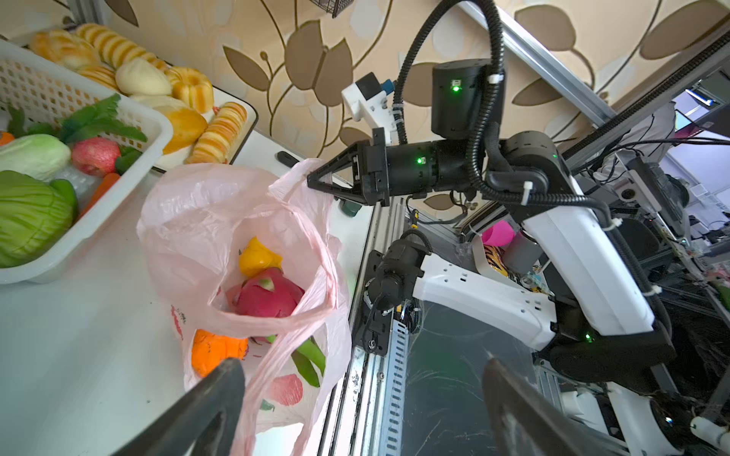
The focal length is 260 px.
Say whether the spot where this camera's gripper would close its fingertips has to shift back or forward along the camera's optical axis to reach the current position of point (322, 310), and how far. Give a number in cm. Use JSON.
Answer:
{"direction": "forward", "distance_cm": 9.5}

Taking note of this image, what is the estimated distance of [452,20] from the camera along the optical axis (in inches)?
17.53

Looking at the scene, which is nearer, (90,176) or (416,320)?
(90,176)

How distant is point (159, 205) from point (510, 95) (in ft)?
1.985

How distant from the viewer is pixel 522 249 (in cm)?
72.4

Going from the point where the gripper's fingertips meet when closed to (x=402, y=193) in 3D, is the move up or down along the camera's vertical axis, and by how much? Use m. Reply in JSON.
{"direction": "up", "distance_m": 0.087}

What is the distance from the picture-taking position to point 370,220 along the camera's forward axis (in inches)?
24.64

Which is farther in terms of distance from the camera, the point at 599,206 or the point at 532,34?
the point at 532,34

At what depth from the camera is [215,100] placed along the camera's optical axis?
56.8cm

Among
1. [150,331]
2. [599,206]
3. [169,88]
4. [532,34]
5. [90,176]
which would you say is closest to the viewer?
[599,206]

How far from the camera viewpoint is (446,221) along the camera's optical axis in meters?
0.747

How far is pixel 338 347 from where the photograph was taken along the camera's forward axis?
0.269m

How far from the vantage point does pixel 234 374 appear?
0.088 meters

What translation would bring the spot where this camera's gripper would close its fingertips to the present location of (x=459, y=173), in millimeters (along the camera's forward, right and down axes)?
(172, 101, -103)

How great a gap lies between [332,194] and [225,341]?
0.197m

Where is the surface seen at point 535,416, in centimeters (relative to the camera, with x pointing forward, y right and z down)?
(6.6, 4.5, 4.6)

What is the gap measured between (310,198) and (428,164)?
14.7 centimetres

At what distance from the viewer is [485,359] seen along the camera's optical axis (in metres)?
0.569

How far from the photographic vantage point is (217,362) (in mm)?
280

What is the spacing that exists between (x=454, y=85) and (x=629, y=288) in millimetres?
257

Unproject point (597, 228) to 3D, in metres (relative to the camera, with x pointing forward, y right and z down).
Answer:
(0.241, 0.222, 0.001)

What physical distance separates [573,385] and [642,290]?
22.44 inches

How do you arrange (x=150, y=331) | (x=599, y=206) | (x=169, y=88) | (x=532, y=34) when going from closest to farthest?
(x=599, y=206)
(x=150, y=331)
(x=532, y=34)
(x=169, y=88)

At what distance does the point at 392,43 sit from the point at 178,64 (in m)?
0.501

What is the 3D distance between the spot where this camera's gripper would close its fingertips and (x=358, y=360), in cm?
38.1

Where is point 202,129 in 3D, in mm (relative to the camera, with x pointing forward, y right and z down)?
(496, -314, -179)
